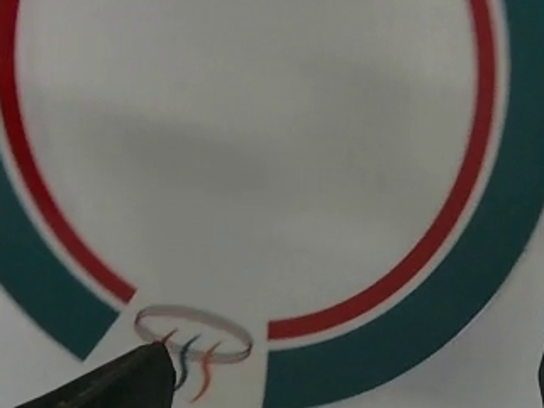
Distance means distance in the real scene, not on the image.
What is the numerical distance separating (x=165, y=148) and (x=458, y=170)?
0.304ft

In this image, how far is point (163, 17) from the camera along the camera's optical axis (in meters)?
0.214

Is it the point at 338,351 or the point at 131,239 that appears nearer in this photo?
the point at 338,351

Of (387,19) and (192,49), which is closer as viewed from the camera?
(387,19)

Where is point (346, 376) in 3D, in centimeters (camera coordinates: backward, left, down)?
(-20.3, -2.3, 5.4)

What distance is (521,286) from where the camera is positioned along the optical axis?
186 millimetres

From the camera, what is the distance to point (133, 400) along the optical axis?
0.418 feet

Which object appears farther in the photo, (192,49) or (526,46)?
(192,49)

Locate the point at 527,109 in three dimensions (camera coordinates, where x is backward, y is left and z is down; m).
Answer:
(-0.172, -0.068, -0.026)

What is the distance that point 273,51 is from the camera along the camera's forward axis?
0.203 m

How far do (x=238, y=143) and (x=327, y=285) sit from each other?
0.051 m

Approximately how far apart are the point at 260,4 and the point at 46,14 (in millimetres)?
71

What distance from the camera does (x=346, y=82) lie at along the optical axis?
7.69 inches

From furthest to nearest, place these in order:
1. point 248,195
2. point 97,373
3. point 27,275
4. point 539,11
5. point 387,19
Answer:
point 27,275 → point 248,195 → point 387,19 → point 539,11 → point 97,373

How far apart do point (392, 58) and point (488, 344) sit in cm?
8.9

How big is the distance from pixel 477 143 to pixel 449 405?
0.272 feet

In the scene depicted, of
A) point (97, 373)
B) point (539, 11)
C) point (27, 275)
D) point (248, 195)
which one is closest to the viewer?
point (97, 373)

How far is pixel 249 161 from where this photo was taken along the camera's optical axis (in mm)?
210

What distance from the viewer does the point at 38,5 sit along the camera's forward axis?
0.228m

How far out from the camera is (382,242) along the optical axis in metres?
0.196

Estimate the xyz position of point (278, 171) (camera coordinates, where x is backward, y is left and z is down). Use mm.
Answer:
(-207, -3, -9)

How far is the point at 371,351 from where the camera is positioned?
0.200 m

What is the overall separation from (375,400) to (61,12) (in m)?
0.157
